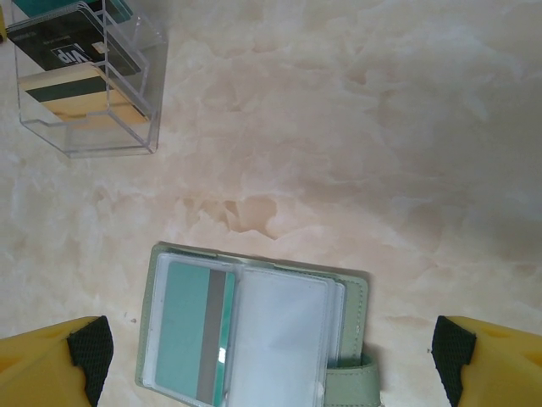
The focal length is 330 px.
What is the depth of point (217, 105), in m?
0.245
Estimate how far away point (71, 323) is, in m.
0.084
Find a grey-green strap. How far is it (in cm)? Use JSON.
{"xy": [351, 386], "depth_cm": 17.6}
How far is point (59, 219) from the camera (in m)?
0.305
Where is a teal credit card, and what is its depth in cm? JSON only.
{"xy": [198, 298], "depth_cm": 22.5}
